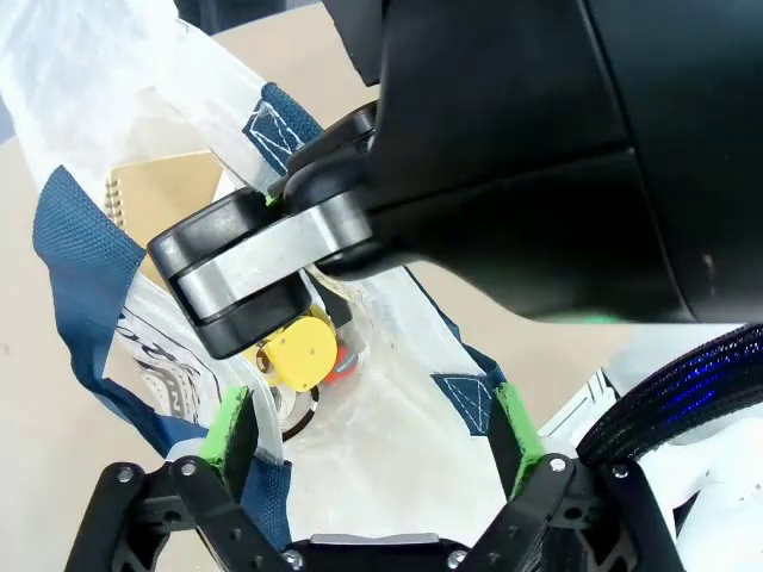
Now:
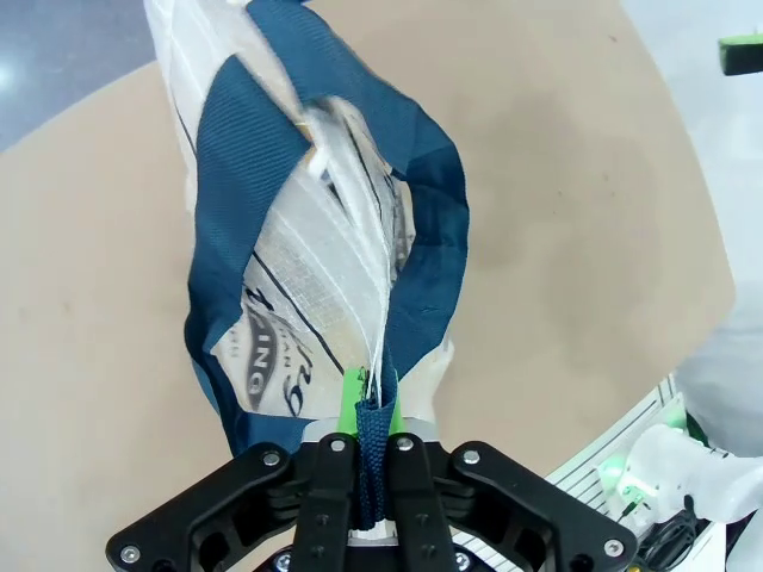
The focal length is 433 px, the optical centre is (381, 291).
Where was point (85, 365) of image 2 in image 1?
[28, 408]
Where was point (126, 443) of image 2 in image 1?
[75, 482]
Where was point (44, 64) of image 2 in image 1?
out of view
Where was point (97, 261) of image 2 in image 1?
[30, 306]
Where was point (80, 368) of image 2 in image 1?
[23, 412]
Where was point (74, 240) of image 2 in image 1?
[7, 285]
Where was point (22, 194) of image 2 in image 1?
out of view
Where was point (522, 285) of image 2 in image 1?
[439, 301]
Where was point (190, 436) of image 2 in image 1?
hidden
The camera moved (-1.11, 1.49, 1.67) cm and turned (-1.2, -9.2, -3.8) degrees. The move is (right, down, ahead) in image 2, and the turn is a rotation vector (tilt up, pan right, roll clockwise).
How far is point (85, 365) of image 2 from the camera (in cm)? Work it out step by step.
Same point in image 1: (28, 408)
Lens distortion: too large to triangulate
Depth ≈ 35.0 cm
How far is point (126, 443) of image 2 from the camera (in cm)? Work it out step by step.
Same point in image 1: (75, 482)
Lens distortion: too large to triangulate
Depth ≈ 36.0 cm
